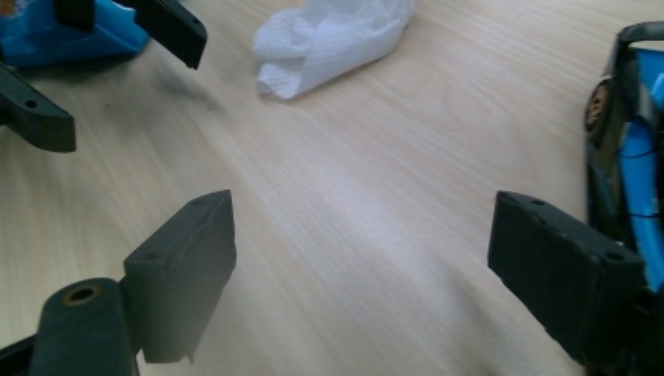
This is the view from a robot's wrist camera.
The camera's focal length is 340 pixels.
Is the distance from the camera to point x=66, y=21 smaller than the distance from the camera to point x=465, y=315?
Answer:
no
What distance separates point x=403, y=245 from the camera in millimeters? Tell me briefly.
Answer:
It's roughly 135 mm from the lens.
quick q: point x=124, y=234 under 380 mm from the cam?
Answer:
yes
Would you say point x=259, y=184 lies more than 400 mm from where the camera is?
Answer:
no
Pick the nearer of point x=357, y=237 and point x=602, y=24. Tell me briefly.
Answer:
It's point x=357, y=237.
